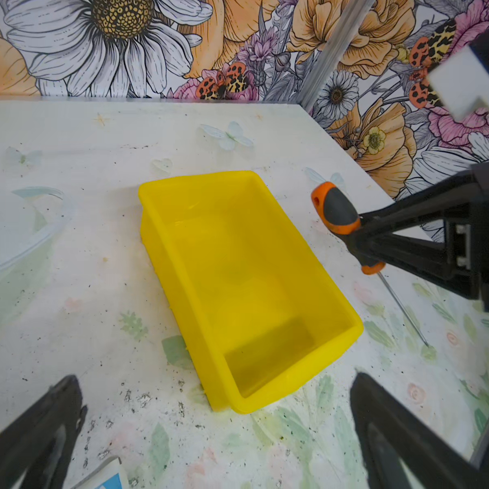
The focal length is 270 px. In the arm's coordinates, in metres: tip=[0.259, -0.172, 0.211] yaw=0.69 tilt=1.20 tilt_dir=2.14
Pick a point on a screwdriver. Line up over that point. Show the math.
Screwdriver: pixel (337, 212)
Where the gripper would land: (145, 454)
Gap right in the picture ≈ 0.109 m
Gap up in the picture ≈ 0.134 m
Picture right, in the arm's axes = (cos(yaw), sin(yaw)) = (cos(0.69), sin(0.69)) = (0.771, 0.637)
Picture up, in the arm's axes = (-sin(yaw), cos(yaw)) = (-0.637, 0.771)
Move = gap right × picture right + gap up × picture up = 0.109 × (0.771, 0.637) + 0.134 × (-0.637, 0.771) = (-0.001, 0.173) m
Goal = tip + move = (0.259, -0.172) + (-0.001, 0.173) = (0.258, 0.001) m
Length of the move = √((-0.001)² + 0.173²) = 0.173 m
Lined up already (within 0.02 m)? 0.173 ≥ 0.02, so no
